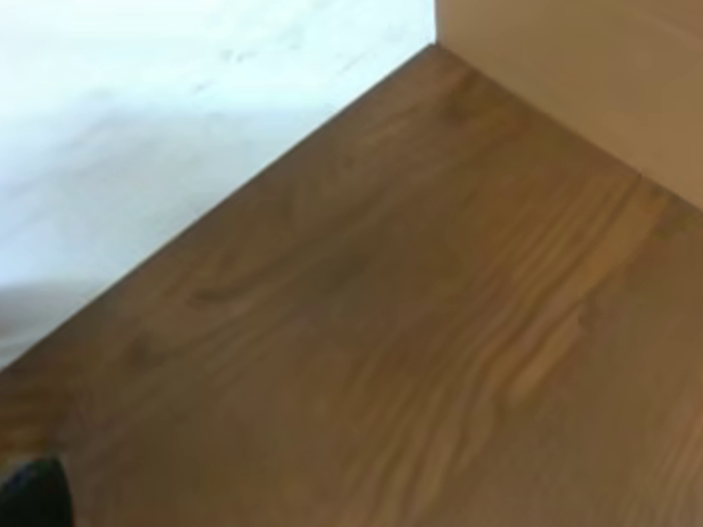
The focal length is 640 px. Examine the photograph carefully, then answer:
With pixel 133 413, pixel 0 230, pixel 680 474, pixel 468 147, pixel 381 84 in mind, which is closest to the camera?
pixel 680 474

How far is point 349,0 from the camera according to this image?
2.042ft

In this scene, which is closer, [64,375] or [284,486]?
[284,486]

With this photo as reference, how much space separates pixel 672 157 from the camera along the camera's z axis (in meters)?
0.566

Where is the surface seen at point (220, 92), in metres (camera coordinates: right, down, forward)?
(-0.111, -0.150, 0.589)

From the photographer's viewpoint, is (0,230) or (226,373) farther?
(226,373)

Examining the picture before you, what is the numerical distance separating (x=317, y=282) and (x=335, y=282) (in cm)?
1.7

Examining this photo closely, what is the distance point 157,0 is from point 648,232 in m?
0.459

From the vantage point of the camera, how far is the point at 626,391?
1.660ft

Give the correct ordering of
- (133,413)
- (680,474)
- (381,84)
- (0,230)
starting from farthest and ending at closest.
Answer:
(381,84), (133,413), (0,230), (680,474)

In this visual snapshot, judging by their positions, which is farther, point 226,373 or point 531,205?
point 531,205

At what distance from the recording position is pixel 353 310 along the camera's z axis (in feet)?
1.925

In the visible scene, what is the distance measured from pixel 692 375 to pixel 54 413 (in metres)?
0.542

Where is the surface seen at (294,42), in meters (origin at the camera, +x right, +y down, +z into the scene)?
(-0.050, -0.203, 0.609)

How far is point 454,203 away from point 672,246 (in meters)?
0.212

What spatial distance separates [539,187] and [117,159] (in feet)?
1.250

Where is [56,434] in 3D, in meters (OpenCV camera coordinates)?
(-0.243, 0.143, 0.572)

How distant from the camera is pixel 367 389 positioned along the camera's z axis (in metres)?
0.546

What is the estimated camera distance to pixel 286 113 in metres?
0.661

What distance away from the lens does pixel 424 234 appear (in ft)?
2.020

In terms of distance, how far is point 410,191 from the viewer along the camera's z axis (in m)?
0.645

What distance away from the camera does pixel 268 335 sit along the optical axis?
23.14 inches

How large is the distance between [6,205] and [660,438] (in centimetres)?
53.5
